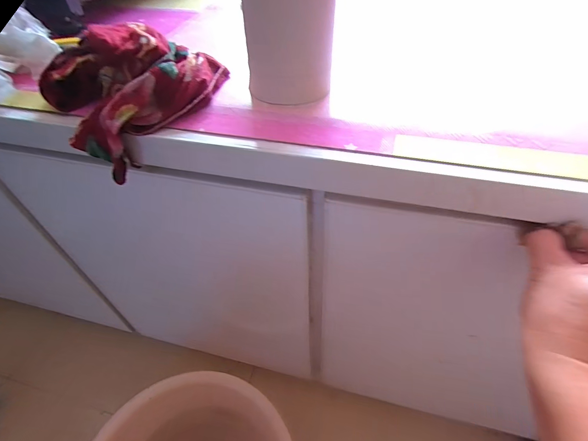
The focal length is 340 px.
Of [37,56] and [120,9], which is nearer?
[37,56]

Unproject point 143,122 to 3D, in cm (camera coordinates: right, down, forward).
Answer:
(-14.3, -9.3, 31.6)

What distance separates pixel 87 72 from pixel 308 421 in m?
0.75

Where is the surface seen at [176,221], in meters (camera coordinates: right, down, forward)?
(-0.298, 0.003, 0.852)

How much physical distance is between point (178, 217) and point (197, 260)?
0.15m

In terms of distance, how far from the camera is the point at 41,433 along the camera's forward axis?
823mm

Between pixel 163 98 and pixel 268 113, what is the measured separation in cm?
9.9

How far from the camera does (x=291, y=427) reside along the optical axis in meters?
0.74

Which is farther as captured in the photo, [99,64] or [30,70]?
[30,70]

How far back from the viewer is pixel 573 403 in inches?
7.75

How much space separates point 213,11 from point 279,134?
1.200 feet

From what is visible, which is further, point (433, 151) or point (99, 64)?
point (99, 64)

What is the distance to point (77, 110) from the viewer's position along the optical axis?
35.4 cm

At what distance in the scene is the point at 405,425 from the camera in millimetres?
702

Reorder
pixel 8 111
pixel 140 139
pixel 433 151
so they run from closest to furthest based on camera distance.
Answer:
1. pixel 433 151
2. pixel 140 139
3. pixel 8 111

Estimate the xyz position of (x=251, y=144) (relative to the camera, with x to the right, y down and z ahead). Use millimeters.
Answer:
(-37, -67, 292)

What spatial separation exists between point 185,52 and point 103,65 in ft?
0.26

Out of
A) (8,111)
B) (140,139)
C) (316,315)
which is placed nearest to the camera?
(140,139)

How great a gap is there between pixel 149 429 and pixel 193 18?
77.0 cm

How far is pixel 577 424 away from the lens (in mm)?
192

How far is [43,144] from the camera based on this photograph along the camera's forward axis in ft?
1.26

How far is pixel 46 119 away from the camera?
33.5 centimetres

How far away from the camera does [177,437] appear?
723mm
